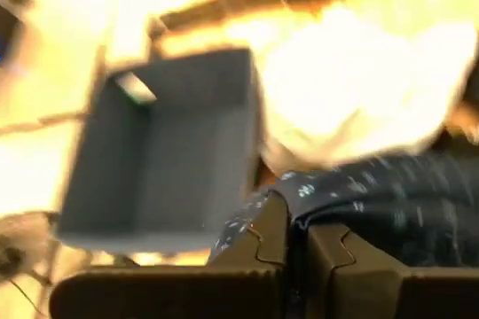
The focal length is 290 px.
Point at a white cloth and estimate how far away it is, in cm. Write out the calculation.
Location: (364, 84)
Edges: (263, 97), (468, 74)
Size in pixels = √((468 − 263)² + (97 − 74)²) = 206 px
Actual size ≈ 26.8 cm
Depth = focal length × actual size / size in pixels = 290 × 26.8 / 206 = 37.7 cm
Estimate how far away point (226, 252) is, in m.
0.06
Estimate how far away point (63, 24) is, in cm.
255.4
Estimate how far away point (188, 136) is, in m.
0.53
